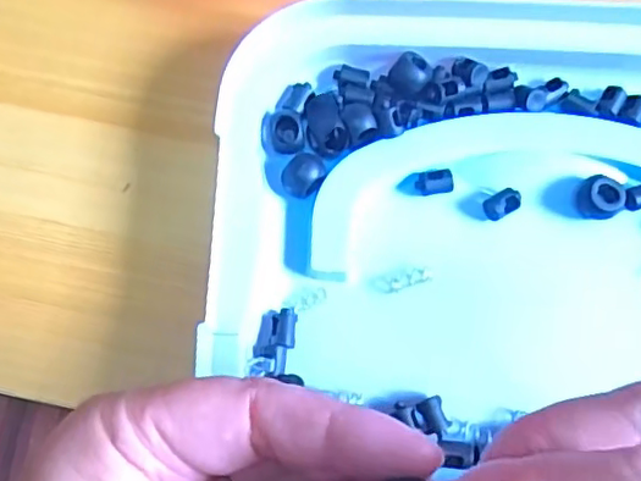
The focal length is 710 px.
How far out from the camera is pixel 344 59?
12.19 inches

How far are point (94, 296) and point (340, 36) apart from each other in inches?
5.82

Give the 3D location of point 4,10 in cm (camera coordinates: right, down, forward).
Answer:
(-14.8, -10.8, 33.0)

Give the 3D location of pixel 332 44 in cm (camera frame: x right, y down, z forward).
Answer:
(0.5, -8.3, 30.4)

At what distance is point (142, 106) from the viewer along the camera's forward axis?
310mm

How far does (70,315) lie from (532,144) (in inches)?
7.88

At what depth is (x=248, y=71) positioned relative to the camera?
289 millimetres

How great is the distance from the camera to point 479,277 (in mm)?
287

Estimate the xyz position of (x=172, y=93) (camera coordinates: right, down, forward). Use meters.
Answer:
(-0.064, -0.064, 0.310)

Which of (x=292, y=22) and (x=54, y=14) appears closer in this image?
(x=292, y=22)

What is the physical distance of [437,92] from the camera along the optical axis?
0.973 ft

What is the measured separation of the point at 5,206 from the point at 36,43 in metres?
0.08

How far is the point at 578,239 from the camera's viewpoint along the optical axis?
294 mm

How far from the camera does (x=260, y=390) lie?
0.559 ft

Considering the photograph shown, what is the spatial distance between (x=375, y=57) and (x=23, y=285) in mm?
175

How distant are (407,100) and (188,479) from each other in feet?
0.61

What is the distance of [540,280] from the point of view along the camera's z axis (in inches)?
11.38

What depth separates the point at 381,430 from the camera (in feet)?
0.52

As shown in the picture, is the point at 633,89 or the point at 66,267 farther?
the point at 633,89

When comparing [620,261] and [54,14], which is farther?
[54,14]

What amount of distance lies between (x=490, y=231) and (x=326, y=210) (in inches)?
2.66
